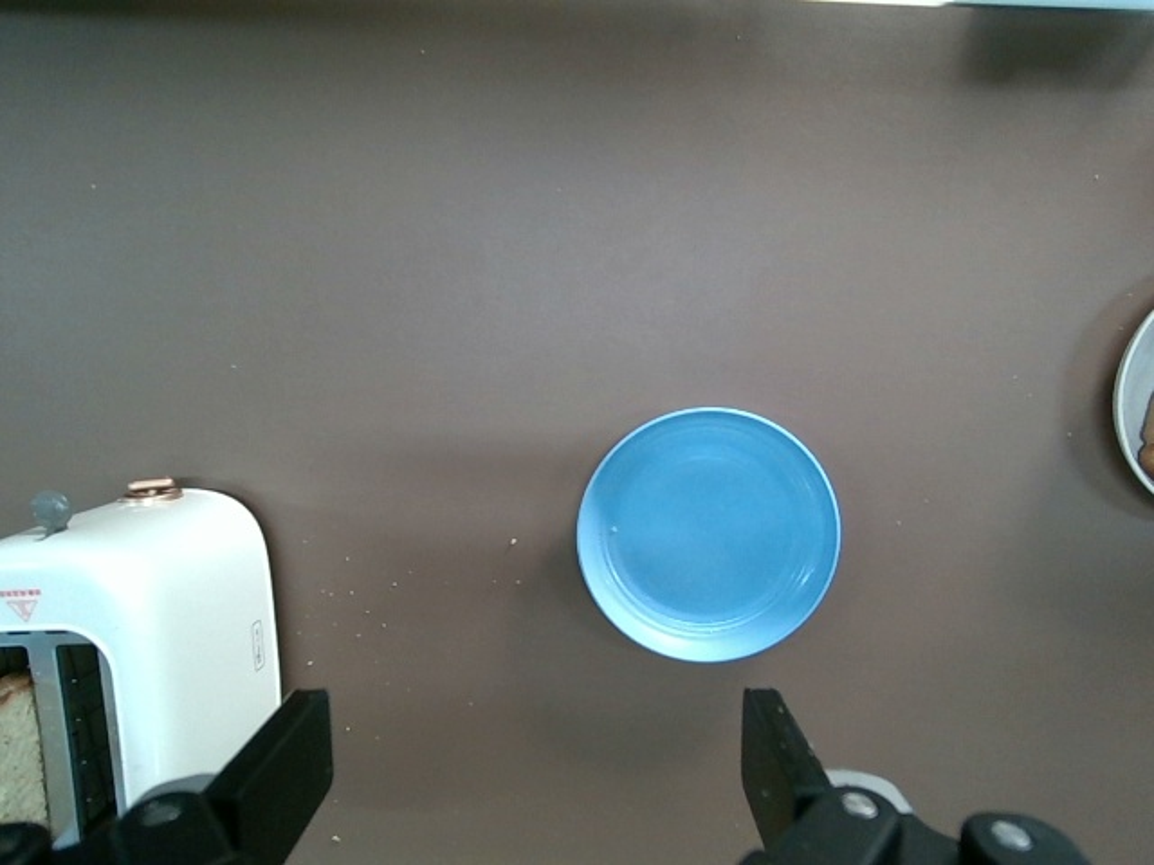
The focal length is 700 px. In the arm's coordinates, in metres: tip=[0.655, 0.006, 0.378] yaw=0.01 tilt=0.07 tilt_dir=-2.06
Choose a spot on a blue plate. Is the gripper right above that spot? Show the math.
Blue plate: pixel (707, 521)
Spot straight below the gripper: (586, 446)
Offset right in the picture ≈ 0.093 m
Offset up in the picture ≈ -0.060 m
Picture right, in the arm's axes = (cos(yaw), sin(yaw)) = (cos(0.01), sin(0.01)) = (1.000, 0.010)
Picture up, in the arm's axes = (-sin(yaw), cos(yaw)) = (-0.010, 1.000)
Move = offset right × picture right + offset up × picture up = 0.093 × (1.000, 0.010) + (-0.060) × (-0.010, 1.000) = (0.094, -0.059) m
Goal = tip + move = (0.655, 0.006) + (0.094, -0.059) = (0.749, -0.053) m
Distance to move = √(0.094² + (-0.059)²) = 0.111 m
Lined up (within 0.02 m)? 0.111 ≥ 0.02, so no
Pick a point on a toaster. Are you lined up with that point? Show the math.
Toaster: pixel (141, 667)
Spot straight below the gripper: (586, 446)
Offset right in the picture ≈ -0.258 m
Offset up in the picture ≈ -0.101 m
Picture right, in the arm's axes = (cos(yaw), sin(yaw)) = (cos(0.01), sin(0.01)) = (1.000, 0.010)
Picture up, in the arm's axes = (-sin(yaw), cos(yaw)) = (-0.010, 1.000)
Move = offset right × picture right + offset up × picture up = -0.258 × (1.000, 0.010) + (-0.101) × (-0.010, 1.000) = (-0.257, -0.104) m
Goal = tip + move = (0.655, 0.006) + (-0.257, -0.104) = (0.398, -0.098) m
Distance to move = √((-0.257)² + (-0.104)²) = 0.277 m
Lined up (within 0.02 m)? 0.277 ≥ 0.02, so no
